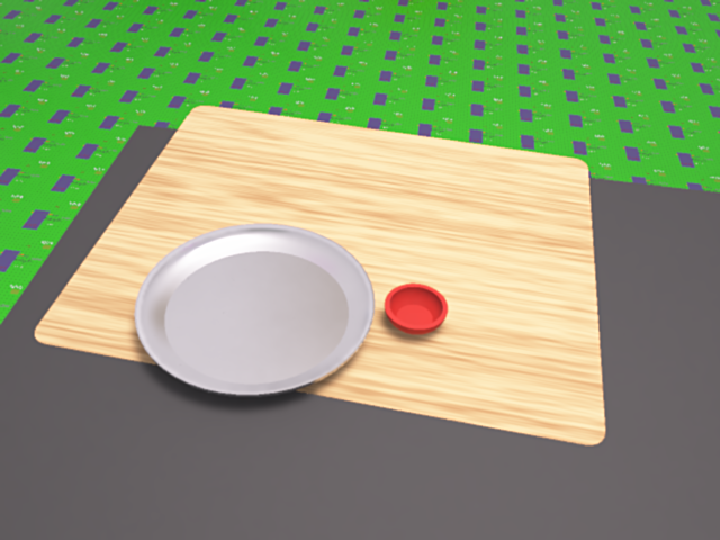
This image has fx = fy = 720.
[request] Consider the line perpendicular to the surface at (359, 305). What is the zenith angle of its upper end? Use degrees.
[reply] 24
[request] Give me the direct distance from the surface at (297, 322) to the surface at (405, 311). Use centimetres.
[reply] 10
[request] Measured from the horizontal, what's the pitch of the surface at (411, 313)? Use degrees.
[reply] 0
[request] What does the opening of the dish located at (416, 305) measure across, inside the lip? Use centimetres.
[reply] 5
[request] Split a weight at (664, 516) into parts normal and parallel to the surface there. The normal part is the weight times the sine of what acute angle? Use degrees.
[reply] 90
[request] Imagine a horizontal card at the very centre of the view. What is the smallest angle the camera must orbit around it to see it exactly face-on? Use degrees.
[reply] 47
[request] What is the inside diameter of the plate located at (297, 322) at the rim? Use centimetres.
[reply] 20
